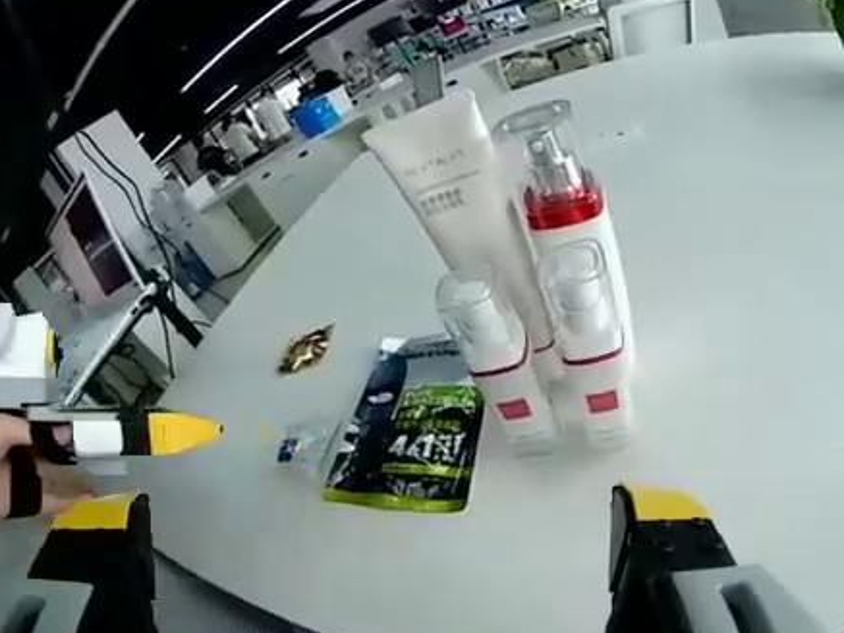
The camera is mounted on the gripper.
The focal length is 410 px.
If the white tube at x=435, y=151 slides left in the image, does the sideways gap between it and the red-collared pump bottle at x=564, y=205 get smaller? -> No.
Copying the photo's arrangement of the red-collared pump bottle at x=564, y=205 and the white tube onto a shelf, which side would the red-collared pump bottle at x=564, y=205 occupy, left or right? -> Right.
